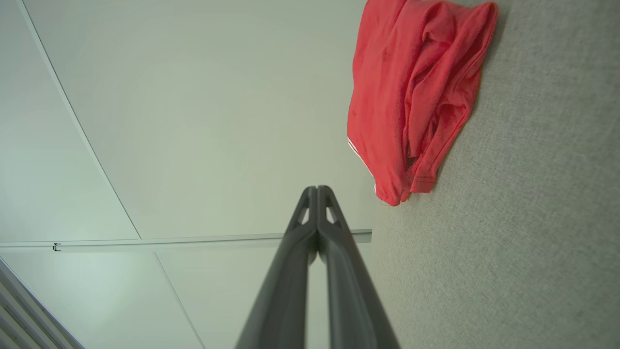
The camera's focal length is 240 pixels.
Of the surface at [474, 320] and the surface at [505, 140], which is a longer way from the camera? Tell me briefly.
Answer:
That would be the surface at [474, 320].
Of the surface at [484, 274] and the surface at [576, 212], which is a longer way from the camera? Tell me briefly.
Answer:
That would be the surface at [484, 274].
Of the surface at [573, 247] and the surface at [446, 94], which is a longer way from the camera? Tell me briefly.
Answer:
That would be the surface at [446, 94].
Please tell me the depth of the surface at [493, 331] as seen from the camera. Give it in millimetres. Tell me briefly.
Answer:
Looks like 161 mm.
